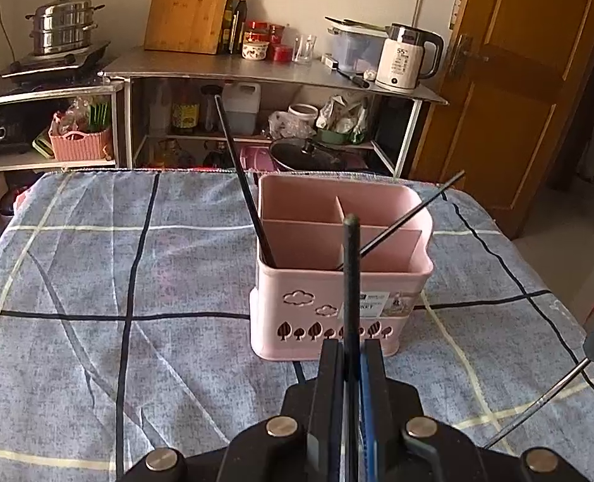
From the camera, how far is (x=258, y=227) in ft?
0.99

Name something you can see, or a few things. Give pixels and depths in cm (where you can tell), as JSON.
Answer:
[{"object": "blue checked cloth", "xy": [105, 332], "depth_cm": 34.4}, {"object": "pink utensil basket", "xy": [335, 278]}, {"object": "chopstick", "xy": [560, 386]}, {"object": "kettle", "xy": [406, 58], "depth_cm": 118.7}]

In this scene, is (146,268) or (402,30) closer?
(146,268)

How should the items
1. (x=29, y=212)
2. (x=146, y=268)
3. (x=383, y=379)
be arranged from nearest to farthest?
(x=383, y=379) < (x=146, y=268) < (x=29, y=212)

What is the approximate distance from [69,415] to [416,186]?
2.062 feet

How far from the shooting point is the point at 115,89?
107.1cm

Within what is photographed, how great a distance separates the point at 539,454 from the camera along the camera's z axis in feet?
0.19

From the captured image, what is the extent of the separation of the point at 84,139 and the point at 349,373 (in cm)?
132.5

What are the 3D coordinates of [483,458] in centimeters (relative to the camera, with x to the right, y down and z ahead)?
(3.7, 4.6, 6.5)

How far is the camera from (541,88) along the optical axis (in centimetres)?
140.8

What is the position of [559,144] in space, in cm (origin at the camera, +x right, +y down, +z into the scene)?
(133.1, -51.7, 162.5)

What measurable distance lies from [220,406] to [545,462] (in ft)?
0.95

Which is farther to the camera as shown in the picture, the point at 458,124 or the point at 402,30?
the point at 458,124

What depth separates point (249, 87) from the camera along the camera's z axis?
4.866 ft

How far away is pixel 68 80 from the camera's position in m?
1.04

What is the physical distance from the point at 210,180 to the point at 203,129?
106.7cm

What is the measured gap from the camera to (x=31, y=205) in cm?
48.5

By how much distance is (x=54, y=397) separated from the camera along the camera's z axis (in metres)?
0.28
